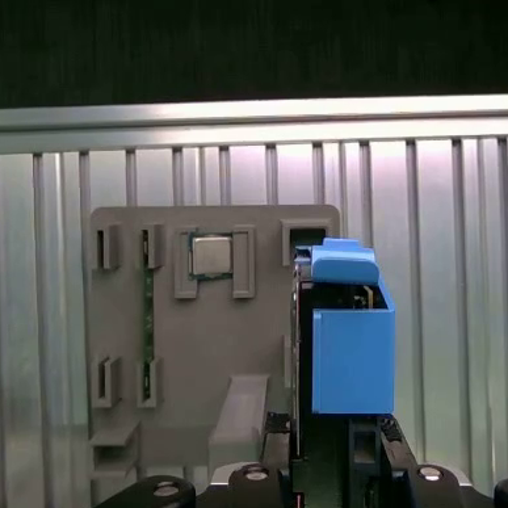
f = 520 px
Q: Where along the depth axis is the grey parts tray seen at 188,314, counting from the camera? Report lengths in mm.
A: 429 mm.
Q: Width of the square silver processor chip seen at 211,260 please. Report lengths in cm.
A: 3.3 cm.
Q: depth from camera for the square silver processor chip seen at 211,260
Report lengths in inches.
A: 16.5 in.
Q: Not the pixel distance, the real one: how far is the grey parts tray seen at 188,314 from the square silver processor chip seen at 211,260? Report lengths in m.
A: 0.051 m.
